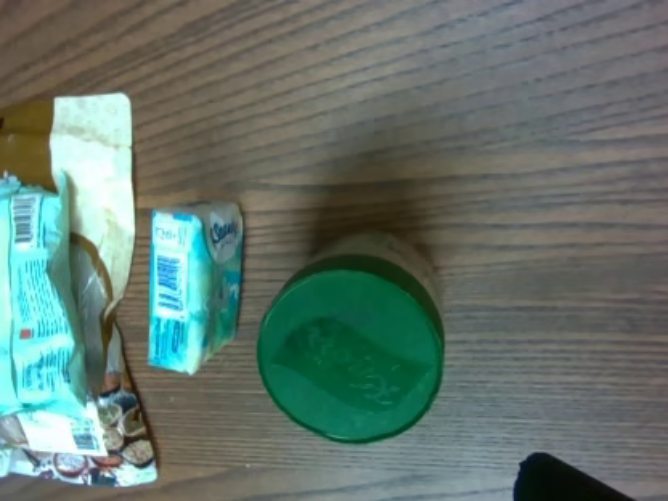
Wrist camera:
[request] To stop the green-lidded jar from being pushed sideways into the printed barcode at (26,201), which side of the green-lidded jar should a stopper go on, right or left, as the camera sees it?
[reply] left
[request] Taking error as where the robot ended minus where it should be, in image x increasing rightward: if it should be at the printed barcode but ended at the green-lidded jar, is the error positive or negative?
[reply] positive
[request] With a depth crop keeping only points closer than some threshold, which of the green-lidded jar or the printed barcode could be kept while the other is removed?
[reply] the green-lidded jar
